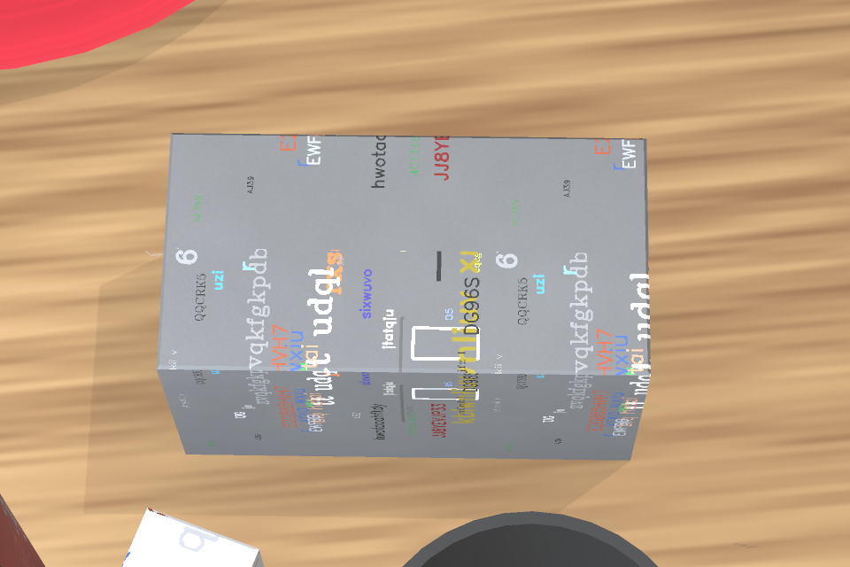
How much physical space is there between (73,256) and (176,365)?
101 mm

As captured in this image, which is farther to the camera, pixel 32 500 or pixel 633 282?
pixel 32 500

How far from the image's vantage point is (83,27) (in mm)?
687

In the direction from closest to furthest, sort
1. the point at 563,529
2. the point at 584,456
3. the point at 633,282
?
the point at 563,529
the point at 633,282
the point at 584,456

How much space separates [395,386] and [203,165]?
75mm

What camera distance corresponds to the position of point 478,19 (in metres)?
0.71

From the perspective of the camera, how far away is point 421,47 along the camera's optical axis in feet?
2.31

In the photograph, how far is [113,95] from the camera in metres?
0.70

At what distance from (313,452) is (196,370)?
0.07m

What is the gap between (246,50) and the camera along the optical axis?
703 mm

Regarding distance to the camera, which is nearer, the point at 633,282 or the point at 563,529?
the point at 563,529

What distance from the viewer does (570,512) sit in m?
0.65

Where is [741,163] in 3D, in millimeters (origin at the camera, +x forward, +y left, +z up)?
(688, -91, 34)

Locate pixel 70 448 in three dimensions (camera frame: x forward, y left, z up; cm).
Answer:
(65.9, 9.7, -4.5)

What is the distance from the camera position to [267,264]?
0.60 metres

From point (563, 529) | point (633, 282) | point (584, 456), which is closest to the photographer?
point (563, 529)

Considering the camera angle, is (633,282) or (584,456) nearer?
(633,282)

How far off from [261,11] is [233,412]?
0.14 m

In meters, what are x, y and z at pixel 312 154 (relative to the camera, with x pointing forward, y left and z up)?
(0.611, 0.029, 0.033)

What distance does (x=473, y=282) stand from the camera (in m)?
0.60

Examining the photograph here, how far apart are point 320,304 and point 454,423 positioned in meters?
0.06

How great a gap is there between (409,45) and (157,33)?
74mm

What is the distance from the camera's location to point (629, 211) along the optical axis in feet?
1.98
